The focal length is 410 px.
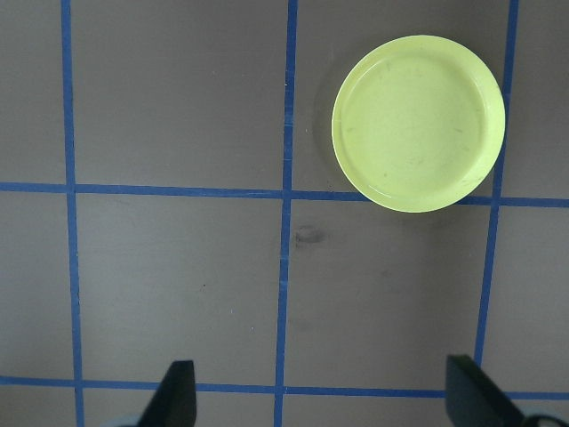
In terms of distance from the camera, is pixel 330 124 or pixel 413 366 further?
pixel 413 366

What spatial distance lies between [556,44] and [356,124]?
23.4 cm

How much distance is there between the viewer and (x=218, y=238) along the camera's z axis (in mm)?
475

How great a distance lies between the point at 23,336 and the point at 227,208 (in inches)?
11.55

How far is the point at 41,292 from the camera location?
484 mm

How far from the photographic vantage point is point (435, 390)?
0.50 meters

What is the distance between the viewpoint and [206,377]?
19.70 inches

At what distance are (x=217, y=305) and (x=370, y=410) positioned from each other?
23.0 centimetres

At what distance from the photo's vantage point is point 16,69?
446 mm

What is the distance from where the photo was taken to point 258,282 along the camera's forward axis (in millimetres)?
483

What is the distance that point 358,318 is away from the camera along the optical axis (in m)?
0.49

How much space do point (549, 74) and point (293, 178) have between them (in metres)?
0.30

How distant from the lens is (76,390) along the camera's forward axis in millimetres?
503

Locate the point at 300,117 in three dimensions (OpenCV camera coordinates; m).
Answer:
(0.014, -0.105, 0.454)

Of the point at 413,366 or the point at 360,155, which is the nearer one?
the point at 360,155

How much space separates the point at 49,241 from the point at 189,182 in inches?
7.03

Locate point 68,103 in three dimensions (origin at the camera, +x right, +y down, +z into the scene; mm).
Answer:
(-241, -120, 452)

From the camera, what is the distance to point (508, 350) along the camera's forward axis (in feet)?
1.63

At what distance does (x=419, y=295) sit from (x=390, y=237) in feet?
0.26

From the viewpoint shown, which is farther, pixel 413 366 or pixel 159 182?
pixel 413 366

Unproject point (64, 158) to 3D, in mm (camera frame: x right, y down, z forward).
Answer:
(-251, -61, 461)
